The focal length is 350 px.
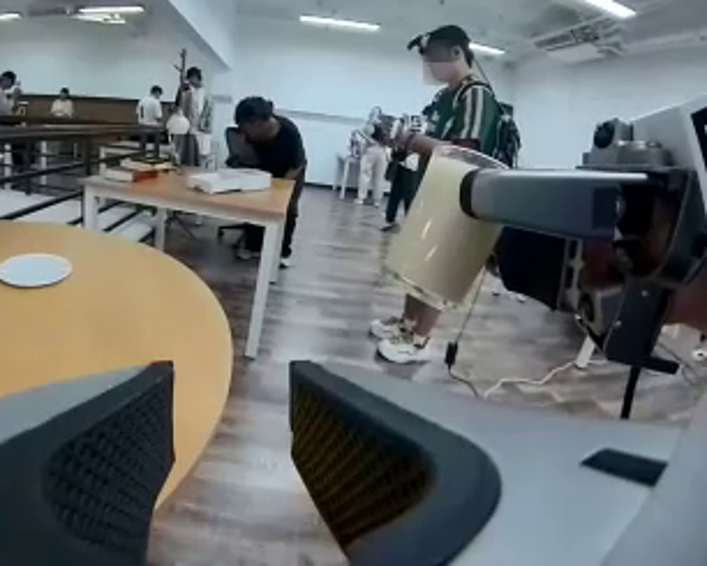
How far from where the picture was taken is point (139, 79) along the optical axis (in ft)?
15.070

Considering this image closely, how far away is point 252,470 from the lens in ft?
3.906

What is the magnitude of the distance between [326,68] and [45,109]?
18.193 feet

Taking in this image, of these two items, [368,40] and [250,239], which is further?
[368,40]

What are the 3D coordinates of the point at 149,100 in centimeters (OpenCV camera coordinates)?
(-316.8, -289.0, 438.7)

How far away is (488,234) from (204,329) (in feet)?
1.646

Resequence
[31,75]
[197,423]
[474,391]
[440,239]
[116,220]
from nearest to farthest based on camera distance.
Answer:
[440,239], [197,423], [474,391], [116,220], [31,75]

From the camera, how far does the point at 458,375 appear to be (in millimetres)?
2003

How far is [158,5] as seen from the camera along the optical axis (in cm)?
209.8

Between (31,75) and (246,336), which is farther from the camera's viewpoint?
(31,75)

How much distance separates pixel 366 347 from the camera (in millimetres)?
2089

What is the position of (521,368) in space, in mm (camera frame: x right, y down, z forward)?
(1003, 524, 2187)

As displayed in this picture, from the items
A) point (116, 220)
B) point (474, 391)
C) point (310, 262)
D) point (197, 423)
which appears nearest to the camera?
point (197, 423)

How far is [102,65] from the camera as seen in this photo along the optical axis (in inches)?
168.29

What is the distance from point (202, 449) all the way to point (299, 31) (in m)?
6.434

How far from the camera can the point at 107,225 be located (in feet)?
7.157

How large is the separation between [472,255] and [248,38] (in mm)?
6472

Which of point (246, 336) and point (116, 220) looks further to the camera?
point (116, 220)

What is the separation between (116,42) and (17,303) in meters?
6.596

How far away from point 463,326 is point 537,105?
5.215 meters

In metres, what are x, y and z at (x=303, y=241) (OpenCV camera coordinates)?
(-0.497, -0.419, 3.603)

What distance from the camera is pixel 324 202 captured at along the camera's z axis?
222.35 inches

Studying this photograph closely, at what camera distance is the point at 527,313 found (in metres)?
3.014
